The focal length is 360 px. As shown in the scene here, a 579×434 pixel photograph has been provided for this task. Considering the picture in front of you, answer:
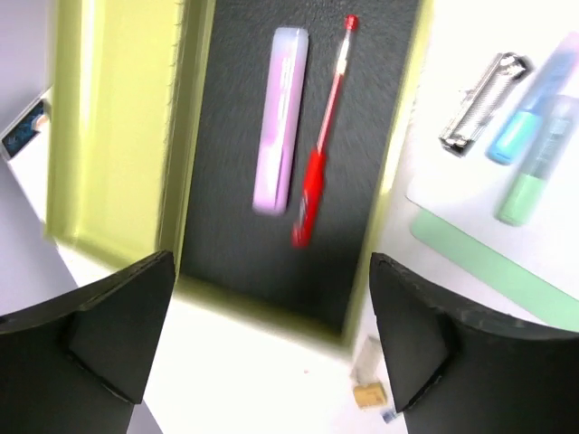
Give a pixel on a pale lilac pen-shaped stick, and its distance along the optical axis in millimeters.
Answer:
[279,118], 229 millimeters

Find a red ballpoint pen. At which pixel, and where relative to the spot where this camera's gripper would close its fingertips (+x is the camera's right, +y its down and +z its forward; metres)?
[318,166], offset (0.029, -0.052, 0.085)

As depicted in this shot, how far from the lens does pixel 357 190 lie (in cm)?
22.9

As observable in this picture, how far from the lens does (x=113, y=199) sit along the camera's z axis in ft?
1.088

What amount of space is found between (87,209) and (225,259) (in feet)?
0.564

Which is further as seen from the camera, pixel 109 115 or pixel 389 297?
pixel 109 115

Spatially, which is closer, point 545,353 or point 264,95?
point 545,353

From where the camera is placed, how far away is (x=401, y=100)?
0.196 m

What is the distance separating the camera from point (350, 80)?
223 mm

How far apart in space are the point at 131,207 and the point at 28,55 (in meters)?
0.265

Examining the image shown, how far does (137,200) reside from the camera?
0.318 meters

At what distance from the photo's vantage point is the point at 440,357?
82 millimetres

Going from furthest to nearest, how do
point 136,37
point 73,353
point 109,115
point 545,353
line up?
point 109,115
point 136,37
point 73,353
point 545,353

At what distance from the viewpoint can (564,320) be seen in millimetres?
335

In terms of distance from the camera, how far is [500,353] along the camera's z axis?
0.059 meters

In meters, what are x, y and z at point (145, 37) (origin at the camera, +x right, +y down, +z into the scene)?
(-0.115, -0.153, 0.295)

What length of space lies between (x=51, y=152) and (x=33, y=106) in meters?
0.236

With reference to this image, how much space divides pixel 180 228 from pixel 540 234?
1.074 ft

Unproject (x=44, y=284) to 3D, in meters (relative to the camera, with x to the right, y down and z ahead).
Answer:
(-0.352, 0.095, 0.519)
